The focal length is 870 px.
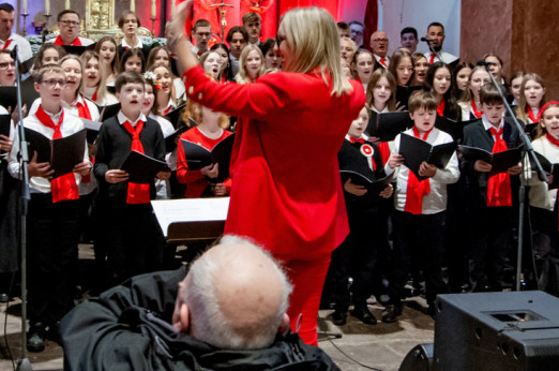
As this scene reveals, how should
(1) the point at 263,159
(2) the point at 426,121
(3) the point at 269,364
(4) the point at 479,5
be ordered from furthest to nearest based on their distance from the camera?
(4) the point at 479,5 > (2) the point at 426,121 > (1) the point at 263,159 > (3) the point at 269,364

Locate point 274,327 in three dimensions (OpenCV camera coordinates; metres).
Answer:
(-0.01, 0.28, 1.76)

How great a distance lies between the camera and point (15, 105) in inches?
233

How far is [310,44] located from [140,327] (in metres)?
1.38

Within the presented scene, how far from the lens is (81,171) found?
15.9 ft

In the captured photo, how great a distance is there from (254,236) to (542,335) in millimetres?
1050

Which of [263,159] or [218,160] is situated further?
[218,160]

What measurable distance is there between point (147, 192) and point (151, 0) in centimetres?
1170

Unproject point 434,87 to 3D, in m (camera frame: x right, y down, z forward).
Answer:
(1.15, -0.73, 6.41)

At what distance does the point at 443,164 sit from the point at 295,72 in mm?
2392

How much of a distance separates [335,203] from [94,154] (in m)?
2.36

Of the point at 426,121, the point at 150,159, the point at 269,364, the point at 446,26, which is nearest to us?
the point at 269,364

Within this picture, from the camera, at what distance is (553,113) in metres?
5.61

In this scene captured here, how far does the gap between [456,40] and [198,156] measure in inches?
268

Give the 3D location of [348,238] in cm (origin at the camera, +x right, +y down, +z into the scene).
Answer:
(43, 33, 542)

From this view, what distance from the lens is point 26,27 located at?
15445 millimetres

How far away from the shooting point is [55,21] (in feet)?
49.7

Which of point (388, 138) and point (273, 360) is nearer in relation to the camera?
point (273, 360)

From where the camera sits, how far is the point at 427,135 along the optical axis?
219 inches

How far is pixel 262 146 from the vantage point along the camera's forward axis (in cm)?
300

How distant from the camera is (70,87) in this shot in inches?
201

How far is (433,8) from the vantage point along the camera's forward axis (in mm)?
11424
